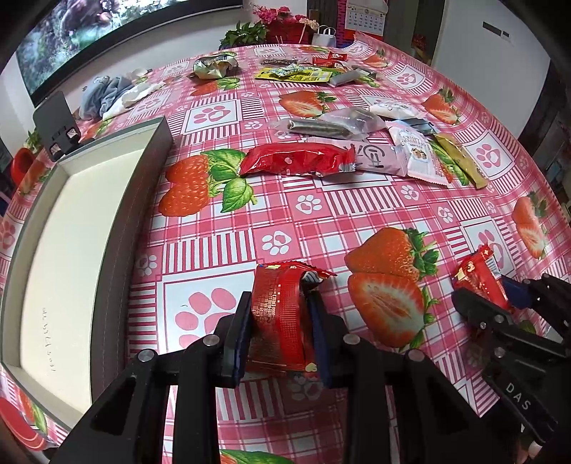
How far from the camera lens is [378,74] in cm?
30.8

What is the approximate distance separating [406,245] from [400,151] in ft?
0.326

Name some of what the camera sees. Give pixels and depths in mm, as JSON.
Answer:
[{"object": "grey tray", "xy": [142, 171], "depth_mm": 148}, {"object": "red snack packet", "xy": [278, 321], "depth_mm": 93}, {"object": "strawberry tablecloth", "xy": [321, 213], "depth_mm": 157}]

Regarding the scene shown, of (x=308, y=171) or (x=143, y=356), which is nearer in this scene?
(x=143, y=356)

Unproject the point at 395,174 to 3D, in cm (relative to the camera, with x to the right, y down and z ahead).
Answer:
(10.7, -6.4, 17.6)

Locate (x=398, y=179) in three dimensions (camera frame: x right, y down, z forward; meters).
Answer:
(0.110, -0.060, 0.176)

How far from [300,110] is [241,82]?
5.73 inches

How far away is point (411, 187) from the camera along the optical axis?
17.2 centimetres

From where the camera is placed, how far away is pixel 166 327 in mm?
119

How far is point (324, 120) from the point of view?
194mm

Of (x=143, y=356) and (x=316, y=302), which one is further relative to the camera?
(x=316, y=302)

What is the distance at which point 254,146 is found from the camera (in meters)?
0.194

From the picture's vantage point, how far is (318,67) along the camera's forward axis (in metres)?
0.313

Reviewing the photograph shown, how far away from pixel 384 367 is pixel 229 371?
0.180 ft

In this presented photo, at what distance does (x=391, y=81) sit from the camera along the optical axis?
0.311m

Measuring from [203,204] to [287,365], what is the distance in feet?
0.424

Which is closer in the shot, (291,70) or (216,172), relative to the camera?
(216,172)

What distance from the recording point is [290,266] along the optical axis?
110 millimetres
